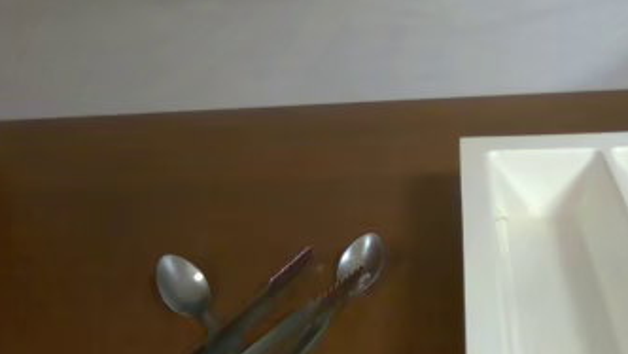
Q1. The point at x=326, y=235 is further than the point at x=608, y=264 by how much? [metres] Just the number.
A1. 0.083

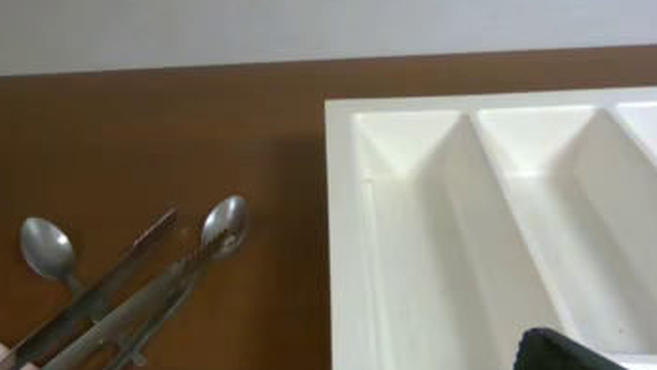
Q2. The point at x=194, y=158 is further than the point at x=580, y=298 by how much? [metres] Just the number.
A2. 0.118

